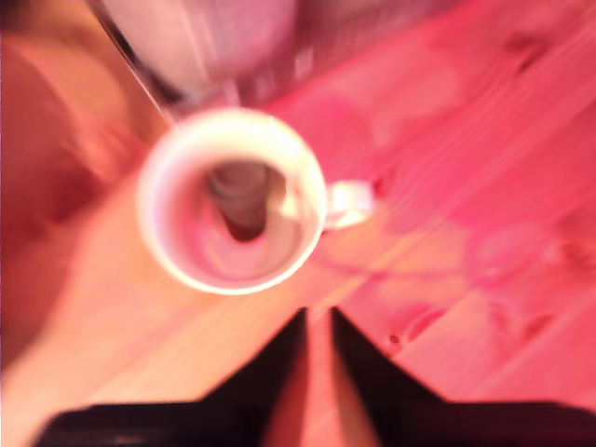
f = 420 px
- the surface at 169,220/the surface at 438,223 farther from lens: The surface at 438,223.
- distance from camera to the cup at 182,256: 201 millimetres.
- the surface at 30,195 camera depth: 259 millimetres.
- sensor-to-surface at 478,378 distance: 261 millimetres.
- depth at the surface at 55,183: 261 millimetres.
